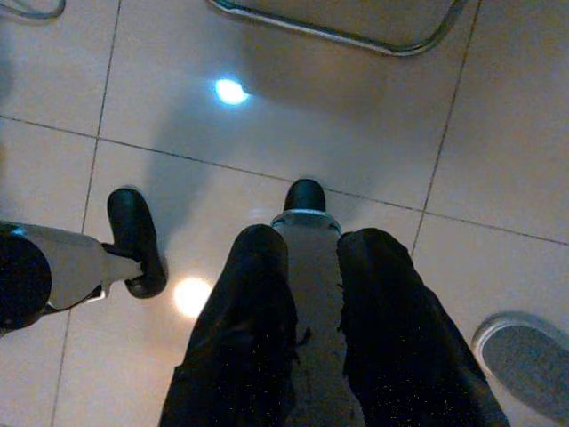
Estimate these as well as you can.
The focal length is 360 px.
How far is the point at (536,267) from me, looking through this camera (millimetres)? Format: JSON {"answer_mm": 589}
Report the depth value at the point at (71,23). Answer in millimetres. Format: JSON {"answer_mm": 570}
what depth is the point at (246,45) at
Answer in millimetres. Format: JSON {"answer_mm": 557}
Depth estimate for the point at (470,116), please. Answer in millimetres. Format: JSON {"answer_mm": 562}
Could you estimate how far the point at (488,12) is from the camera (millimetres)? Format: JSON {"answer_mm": 535}
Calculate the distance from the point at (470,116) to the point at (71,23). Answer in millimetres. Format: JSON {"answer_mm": 647}
